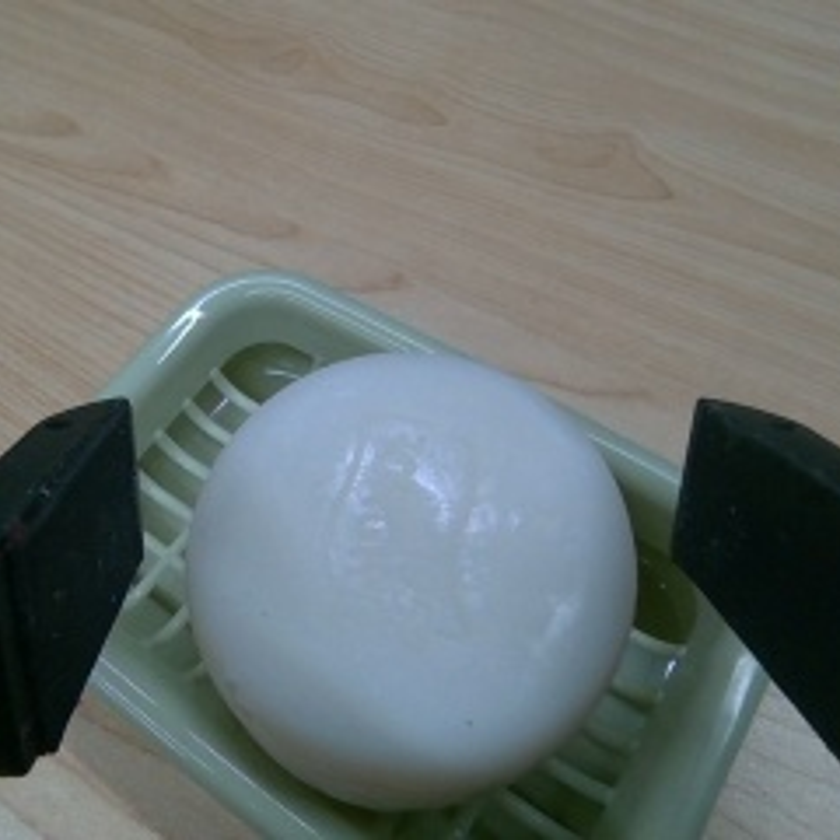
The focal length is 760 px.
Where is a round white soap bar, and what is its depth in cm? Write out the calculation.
Position in the image: (411, 551)
Edges: (252, 419), (567, 733)
Apparent size = √((567 − 252)² + (733 − 419)²) = 445 px
Actual size ≈ 6.2 cm
Depth = focal length × actual size / apparent size = 760 × 6.2 / 445 = 10.6 cm
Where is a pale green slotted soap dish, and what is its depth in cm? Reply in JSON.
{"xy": [631, 778], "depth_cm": 11.1}
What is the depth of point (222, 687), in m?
0.106
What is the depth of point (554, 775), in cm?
11.8
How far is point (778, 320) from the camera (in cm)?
18.1
